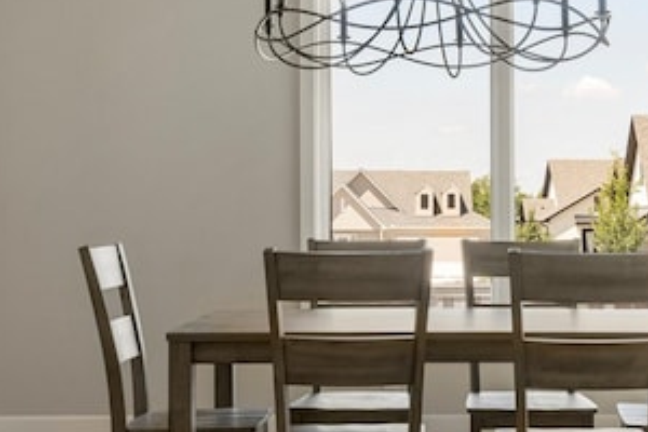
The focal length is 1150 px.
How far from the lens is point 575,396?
3.88 m

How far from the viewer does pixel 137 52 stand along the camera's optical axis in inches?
212

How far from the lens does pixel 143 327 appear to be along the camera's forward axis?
5.40m

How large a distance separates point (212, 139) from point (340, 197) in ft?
2.14

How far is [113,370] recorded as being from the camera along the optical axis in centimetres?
335

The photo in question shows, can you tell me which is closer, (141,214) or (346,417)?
(346,417)

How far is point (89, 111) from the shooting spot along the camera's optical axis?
213 inches

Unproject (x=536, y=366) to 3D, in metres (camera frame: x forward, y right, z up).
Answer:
(2.84, 0.53, -0.37)

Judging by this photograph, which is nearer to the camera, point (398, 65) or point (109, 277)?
point (109, 277)

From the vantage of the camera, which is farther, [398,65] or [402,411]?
[398,65]

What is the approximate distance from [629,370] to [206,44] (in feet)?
10.1

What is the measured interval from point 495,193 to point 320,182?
82 cm

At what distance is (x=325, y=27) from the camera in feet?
17.6

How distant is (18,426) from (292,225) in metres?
1.55

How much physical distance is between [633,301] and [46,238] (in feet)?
10.9

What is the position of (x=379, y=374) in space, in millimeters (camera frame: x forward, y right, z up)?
(2943, 141, -404)

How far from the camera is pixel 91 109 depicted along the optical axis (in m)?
5.40

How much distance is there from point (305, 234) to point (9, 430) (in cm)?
161

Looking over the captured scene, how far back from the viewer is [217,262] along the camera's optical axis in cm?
537

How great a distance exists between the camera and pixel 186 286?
5373 millimetres

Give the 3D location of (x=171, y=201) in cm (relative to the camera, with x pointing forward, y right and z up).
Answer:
(538, -69, 6)
